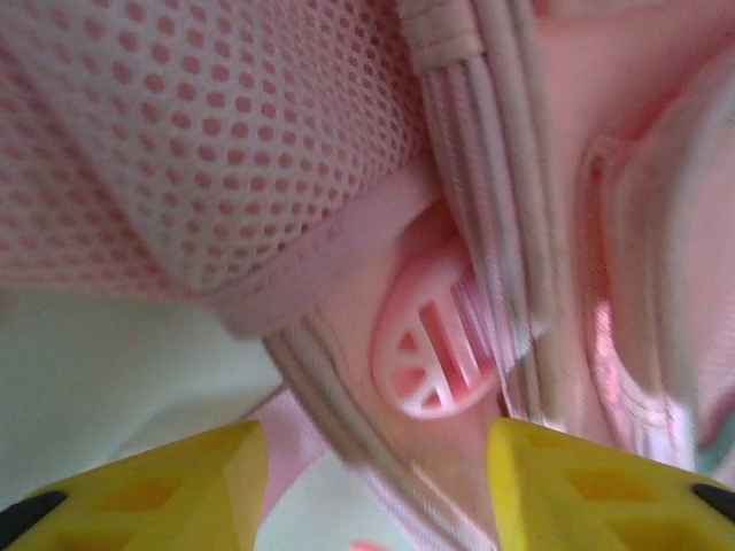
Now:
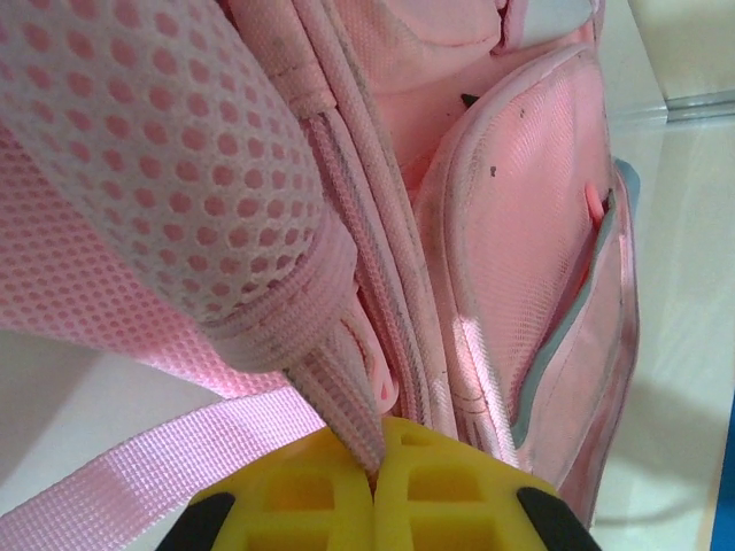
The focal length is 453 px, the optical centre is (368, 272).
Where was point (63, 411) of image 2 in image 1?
[203, 336]
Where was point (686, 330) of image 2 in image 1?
out of view
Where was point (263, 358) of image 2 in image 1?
moved
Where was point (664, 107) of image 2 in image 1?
out of view
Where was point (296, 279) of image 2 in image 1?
moved
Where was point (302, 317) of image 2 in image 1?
moved
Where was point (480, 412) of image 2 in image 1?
moved
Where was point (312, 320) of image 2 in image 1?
moved
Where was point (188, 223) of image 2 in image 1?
moved
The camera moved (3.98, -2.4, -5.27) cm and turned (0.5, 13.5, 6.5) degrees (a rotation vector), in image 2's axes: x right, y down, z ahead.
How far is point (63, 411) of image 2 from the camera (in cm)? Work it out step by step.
Match in image 1: (203, 336)
Lens distortion: small
Corrected for the turn = (203, 336) rotated by (-0.5, -13.5, -6.5) degrees = (78, 375)
Disparity in y = 375 - 411 = -36 px
Pixels from centre = 375 - 272 = 103 px
Depth = (focal length · move down - pixels from centre · move ahead) / disparity = (453 · (-2.4) - 103 · (-5.27)) / (-36) = (-1087.2 - (-542.81)) / (-36) = -544.39 / (-36) = 15.1 cm
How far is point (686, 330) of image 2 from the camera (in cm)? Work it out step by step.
Match in image 1: out of view, so can't triangulate
Depth by eye ≈ 67.3 cm
